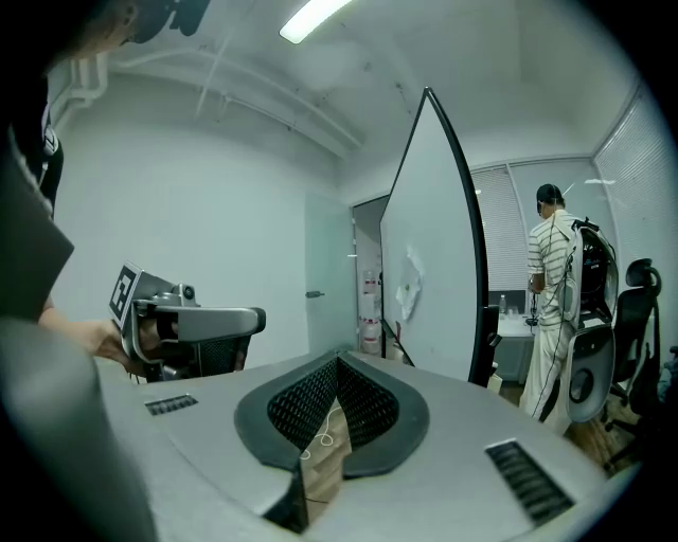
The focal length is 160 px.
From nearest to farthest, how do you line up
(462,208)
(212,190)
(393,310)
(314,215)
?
(462,208), (393,310), (212,190), (314,215)

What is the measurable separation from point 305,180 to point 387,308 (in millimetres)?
1770

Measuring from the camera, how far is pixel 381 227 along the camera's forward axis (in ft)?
4.003

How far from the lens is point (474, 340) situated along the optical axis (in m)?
0.242

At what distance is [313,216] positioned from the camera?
6.185 ft

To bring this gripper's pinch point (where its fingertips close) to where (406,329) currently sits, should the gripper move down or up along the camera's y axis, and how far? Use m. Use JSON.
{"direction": "down", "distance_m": 0.221}

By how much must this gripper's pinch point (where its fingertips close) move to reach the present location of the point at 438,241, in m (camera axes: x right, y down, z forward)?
(0.269, -0.129, 0.282)

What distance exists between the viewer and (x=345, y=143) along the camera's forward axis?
7.050ft

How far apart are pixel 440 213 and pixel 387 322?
939 millimetres

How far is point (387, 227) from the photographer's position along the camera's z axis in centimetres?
101.1

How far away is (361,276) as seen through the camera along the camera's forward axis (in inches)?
97.00

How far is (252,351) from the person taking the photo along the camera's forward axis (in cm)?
127.0

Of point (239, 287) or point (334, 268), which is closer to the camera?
point (239, 287)

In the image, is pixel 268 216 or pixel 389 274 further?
pixel 268 216

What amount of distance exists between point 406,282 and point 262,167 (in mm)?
1782

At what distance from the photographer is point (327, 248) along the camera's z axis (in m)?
2.017

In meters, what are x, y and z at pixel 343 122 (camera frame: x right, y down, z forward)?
(0.048, -2.184, 1.869)

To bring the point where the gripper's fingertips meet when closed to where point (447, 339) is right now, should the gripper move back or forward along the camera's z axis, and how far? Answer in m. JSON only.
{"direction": "forward", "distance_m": 0.237}

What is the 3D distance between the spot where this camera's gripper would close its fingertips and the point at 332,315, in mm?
1961

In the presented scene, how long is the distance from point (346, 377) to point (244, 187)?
69.48 inches

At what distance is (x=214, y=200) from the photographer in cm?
112.0

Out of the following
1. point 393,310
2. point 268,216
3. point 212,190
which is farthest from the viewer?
point 268,216

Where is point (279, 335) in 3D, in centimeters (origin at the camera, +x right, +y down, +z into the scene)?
(-61.1, 64.7, 147.9)

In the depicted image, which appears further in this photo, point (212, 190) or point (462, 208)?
point (212, 190)

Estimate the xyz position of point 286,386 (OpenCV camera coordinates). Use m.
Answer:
(-0.026, 0.055, 0.064)

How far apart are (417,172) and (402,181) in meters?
0.174

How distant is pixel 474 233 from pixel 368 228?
239.1cm
